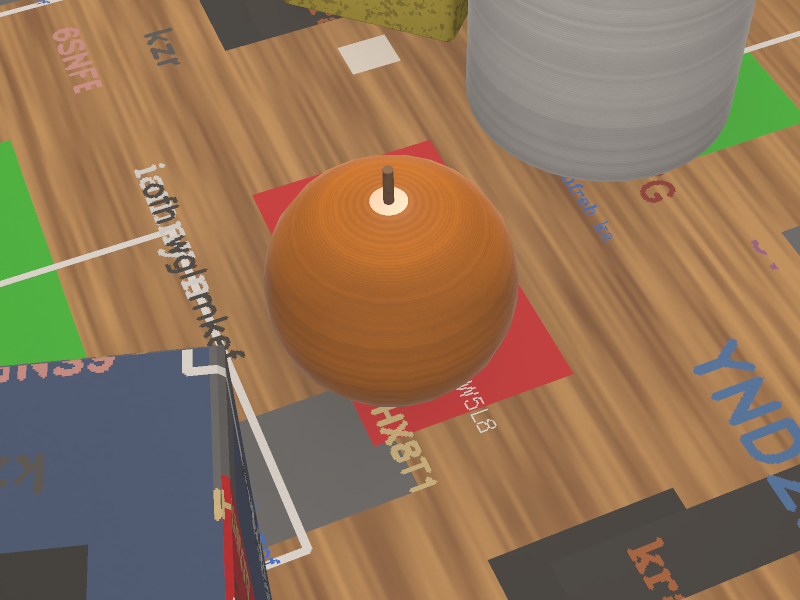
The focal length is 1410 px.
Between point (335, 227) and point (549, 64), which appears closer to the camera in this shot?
point (335, 227)

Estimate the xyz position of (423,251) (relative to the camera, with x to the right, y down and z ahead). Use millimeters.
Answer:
(5, -11, 312)

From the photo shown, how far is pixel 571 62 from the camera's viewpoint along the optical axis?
0.366 m

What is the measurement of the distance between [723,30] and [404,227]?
4.42 inches

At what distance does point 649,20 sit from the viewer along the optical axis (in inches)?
13.86

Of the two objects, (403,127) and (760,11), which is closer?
(403,127)

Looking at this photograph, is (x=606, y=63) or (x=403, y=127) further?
(x=403, y=127)

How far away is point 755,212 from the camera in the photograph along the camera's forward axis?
1.278ft

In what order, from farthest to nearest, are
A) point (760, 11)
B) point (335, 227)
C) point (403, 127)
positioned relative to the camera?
point (760, 11) → point (403, 127) → point (335, 227)

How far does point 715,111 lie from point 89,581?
0.296 metres

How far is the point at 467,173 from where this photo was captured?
40.0 centimetres

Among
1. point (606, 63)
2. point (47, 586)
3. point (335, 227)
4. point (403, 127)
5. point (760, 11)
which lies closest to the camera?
point (47, 586)

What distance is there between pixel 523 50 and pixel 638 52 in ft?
0.102

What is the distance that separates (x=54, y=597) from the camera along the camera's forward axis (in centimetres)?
13.3

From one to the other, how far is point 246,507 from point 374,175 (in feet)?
0.558

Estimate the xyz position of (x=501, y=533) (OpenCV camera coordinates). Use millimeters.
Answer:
(24, 54, 328)

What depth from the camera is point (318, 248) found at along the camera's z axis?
316 millimetres

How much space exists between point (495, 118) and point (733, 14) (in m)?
0.073

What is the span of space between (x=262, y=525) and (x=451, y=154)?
0.129 meters

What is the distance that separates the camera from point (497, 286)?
322 mm

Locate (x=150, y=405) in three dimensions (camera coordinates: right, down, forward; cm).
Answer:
(-2.6, 1.1, 14.6)

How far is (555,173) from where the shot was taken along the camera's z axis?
399 mm

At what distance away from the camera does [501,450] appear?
343 mm
